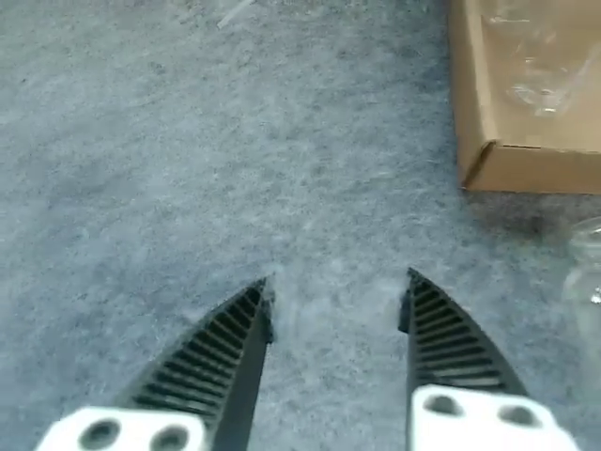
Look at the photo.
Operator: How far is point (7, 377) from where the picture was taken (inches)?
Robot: 7.6 inches.
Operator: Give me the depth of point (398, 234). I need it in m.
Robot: 0.200 metres.
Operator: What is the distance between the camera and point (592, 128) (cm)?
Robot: 20.9 centimetres.
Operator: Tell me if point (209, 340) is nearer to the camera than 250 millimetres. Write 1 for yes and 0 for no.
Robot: 1
